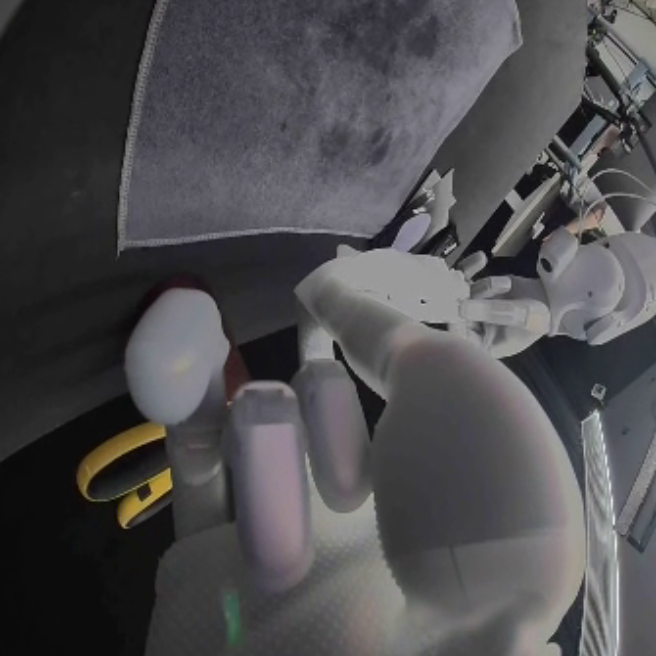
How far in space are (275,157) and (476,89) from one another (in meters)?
0.25

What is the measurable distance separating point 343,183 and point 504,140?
0.34 metres

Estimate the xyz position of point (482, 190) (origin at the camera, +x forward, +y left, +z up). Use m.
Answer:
(0.470, -0.316, 0.244)

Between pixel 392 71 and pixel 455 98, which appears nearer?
pixel 392 71

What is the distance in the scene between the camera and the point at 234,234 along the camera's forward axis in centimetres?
22.1

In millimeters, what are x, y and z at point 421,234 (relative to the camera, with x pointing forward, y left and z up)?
(436, -162, 137)

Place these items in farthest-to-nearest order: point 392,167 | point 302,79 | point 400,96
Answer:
1. point 392,167
2. point 400,96
3. point 302,79

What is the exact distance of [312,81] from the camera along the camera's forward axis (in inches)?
6.45

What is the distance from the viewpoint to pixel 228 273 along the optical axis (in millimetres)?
247

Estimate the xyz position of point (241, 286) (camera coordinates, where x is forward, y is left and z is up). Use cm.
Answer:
(27.3, 9.1, 3.6)

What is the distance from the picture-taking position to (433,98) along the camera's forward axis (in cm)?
22.9

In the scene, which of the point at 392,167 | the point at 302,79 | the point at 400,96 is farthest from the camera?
the point at 392,167

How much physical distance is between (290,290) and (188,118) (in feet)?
0.69

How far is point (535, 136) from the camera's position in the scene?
403mm

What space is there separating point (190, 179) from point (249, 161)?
1.74 inches

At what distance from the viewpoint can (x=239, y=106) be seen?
5.92 inches

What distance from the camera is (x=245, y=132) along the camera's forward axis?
166 mm

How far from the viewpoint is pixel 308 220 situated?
0.27m

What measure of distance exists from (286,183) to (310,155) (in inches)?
1.07

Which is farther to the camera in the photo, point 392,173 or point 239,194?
point 392,173

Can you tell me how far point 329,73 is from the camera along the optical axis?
0.17 meters

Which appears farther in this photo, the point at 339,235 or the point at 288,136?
the point at 339,235

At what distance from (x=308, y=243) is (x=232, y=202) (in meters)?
0.11
